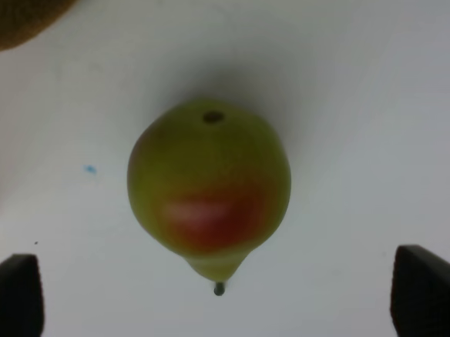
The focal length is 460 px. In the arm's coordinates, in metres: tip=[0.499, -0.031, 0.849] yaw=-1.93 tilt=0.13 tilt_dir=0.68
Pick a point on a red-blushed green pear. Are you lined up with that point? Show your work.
Red-blushed green pear: pixel (209, 187)
Where the gripper would land: (230, 194)
Error right in the picture ~ -0.007 m
Error up in the picture ~ 0.003 m
Picture right, in the arm's axes = (cos(yaw), sin(yaw)) = (cos(-1.93), sin(-1.93)) = (-0.352, -0.936)
Picture up, in the arm's axes = (-sin(yaw), cos(yaw)) = (0.936, -0.352)
Move = error right * picture right + error up * picture up = -0.007 * (-0.352, -0.936) + 0.003 * (0.936, -0.352) = (0.005, 0.005) m
Goal = tip + move = (0.499, -0.031) + (0.005, 0.005) = (0.504, -0.026) m
Length of the move = sqrt(0.005**2 + 0.005**2) = 0.007 m
Lined up (within 0.02 m)? 0.007 < 0.02, so yes
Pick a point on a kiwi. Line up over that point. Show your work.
Kiwi: pixel (11, 2)
Where the gripper would land: (230, 194)
Error right in the picture ~ -0.083 m
Error up in the picture ~ 0.066 m
Picture right, in the arm's axes = (cos(yaw), sin(yaw)) = (cos(-1.93), sin(-1.93)) = (-0.352, -0.936)
Picture up, in the arm's axes = (-sin(yaw), cos(yaw)) = (0.936, -0.352)
Move = error right * picture right + error up * picture up = -0.083 * (-0.352, -0.936) + 0.066 * (0.936, -0.352) = (0.091, 0.054) m
Goal = tip + move = (0.499, -0.031) + (0.091, 0.054) = (0.590, 0.023) m
Length of the move = sqrt(0.091**2 + 0.054**2) = 0.106 m
Already lined up (within 0.02 m)? 0.106 >= 0.02, so no
